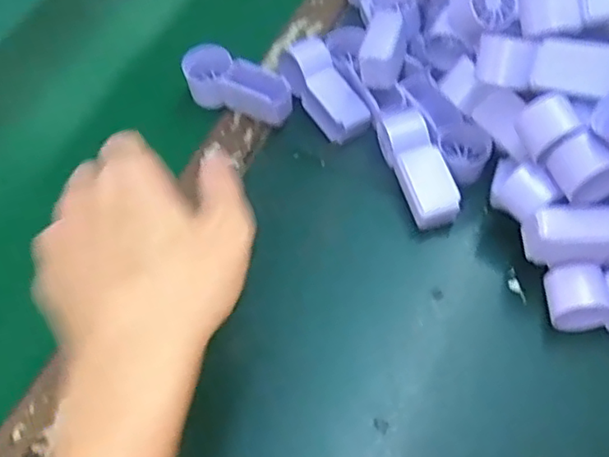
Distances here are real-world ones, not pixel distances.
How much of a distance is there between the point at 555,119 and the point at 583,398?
0.181 meters

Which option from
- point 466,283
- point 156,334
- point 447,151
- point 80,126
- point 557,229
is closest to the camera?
point 156,334

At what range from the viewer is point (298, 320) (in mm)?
445

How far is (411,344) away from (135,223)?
22.5cm

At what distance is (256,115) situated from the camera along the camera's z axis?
52.5 centimetres

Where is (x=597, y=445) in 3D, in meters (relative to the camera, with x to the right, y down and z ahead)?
(0.183, 0.136, 0.388)

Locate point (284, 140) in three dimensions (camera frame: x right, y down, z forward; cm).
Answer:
(-1.6, -7.1, 52.1)

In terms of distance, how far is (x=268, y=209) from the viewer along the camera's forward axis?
48.2 cm

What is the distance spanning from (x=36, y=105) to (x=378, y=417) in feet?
1.452

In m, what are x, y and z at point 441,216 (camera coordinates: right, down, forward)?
(0.100, -0.009, 0.459)

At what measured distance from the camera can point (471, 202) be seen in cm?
48.1

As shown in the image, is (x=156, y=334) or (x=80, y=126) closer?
(x=156, y=334)

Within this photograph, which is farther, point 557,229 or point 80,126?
point 80,126

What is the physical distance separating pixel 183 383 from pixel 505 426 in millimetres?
234

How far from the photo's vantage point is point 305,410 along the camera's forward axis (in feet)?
1.368

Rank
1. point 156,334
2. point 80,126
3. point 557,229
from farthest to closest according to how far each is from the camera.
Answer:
point 80,126, point 557,229, point 156,334

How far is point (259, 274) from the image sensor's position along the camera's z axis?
1.502 ft

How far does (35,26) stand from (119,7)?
82 mm

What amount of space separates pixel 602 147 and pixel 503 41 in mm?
94

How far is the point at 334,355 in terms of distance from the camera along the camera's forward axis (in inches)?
17.12

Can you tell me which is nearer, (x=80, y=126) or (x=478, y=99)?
(x=478, y=99)

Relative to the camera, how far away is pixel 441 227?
473 mm

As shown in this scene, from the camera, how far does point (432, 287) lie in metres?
0.455
